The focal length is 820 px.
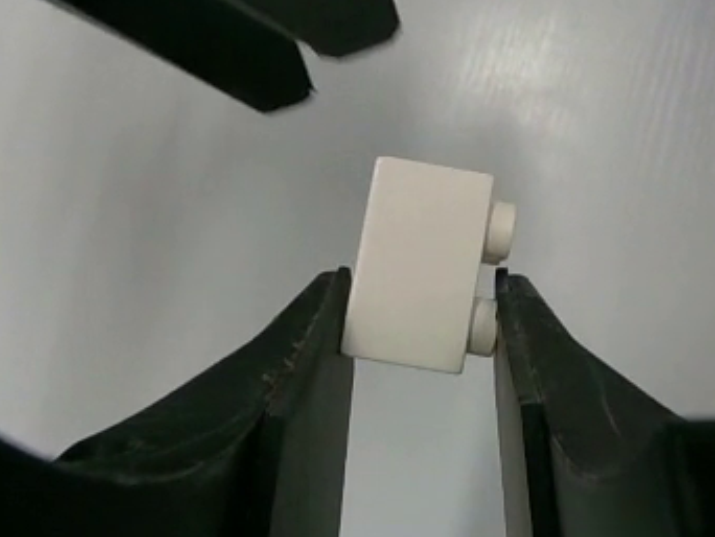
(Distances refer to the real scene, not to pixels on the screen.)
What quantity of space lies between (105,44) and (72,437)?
192mm

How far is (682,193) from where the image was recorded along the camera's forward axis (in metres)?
0.349

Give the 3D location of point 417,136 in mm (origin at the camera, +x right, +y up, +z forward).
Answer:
(28, 61, 377)

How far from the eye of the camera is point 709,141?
1.133 feet

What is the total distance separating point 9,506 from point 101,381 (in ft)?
1.284

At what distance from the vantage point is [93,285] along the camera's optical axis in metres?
0.417

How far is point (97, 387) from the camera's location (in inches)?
16.48

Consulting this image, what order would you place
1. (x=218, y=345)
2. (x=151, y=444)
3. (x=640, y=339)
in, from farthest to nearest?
(x=218, y=345), (x=640, y=339), (x=151, y=444)

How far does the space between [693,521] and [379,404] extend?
356mm

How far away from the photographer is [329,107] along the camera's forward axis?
0.387m

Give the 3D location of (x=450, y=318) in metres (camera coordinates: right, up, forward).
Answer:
(0.015, -0.008, 0.127)

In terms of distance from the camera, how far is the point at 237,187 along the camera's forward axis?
398mm

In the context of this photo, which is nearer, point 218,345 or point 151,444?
point 151,444

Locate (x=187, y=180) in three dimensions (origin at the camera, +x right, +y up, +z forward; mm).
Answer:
(-81, 43, 404)

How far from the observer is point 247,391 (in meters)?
0.094

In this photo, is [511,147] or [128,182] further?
[128,182]

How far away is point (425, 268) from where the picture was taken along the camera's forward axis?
0.128 meters

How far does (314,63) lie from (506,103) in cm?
9.3

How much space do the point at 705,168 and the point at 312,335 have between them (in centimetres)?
28.8

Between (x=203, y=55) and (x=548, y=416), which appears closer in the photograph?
(x=548, y=416)

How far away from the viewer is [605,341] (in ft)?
1.182

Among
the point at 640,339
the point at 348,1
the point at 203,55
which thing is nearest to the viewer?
the point at 348,1

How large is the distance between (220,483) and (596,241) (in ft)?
1.040
